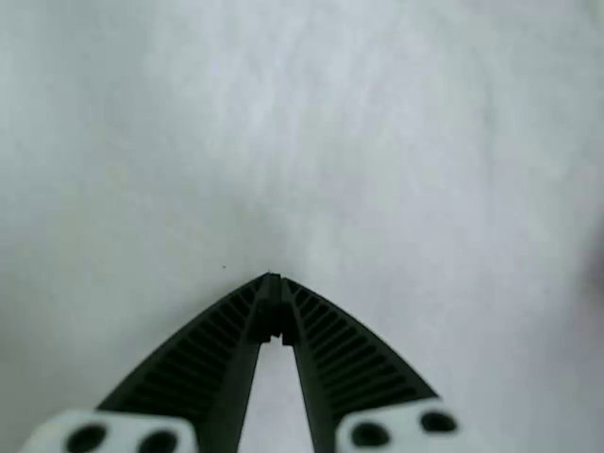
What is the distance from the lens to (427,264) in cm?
12.7

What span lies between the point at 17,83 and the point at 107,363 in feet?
0.311

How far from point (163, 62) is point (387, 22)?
6.8 cm

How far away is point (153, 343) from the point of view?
0.451 feet

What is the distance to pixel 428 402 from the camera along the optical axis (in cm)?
7.9

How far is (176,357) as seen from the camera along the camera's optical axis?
3.67 inches

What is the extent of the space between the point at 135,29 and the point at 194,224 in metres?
0.062

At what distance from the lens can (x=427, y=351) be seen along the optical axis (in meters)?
0.128

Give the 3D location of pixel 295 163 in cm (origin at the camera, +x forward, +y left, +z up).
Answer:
(12.9, 0.2, 1.9)

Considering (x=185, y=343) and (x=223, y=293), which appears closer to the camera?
(x=185, y=343)

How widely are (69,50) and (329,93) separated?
0.083m

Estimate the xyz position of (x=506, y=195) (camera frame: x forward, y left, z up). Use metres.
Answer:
(0.123, -0.059, 0.009)

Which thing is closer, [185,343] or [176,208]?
[185,343]

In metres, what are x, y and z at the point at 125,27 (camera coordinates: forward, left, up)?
(0.132, 0.055, 0.061)

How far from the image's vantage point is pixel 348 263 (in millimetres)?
129

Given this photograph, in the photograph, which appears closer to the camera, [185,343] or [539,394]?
[185,343]

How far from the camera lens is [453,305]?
127 mm

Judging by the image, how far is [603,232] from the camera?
12.1 cm

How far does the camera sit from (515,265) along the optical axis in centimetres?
12.4

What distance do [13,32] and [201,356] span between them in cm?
12.2

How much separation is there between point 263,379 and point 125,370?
0.046m
